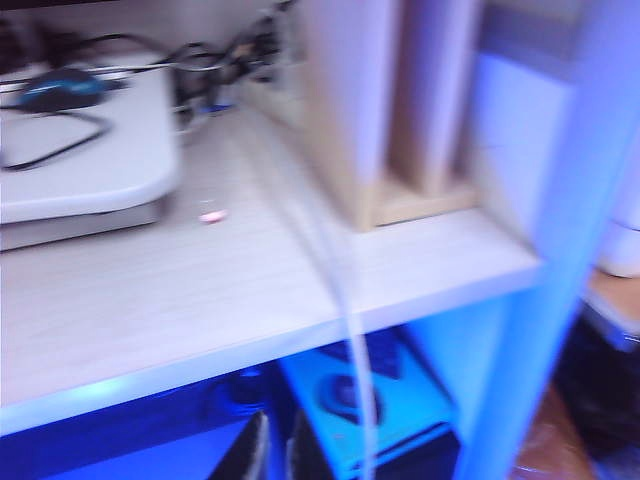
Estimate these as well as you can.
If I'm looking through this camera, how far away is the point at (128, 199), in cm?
36.1 cm.
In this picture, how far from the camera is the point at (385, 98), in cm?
33.4 cm.
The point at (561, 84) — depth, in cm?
30.8 cm.
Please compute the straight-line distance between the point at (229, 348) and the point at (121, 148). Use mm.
228 mm.
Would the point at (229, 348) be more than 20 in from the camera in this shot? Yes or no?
No.
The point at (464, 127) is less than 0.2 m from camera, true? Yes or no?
No.
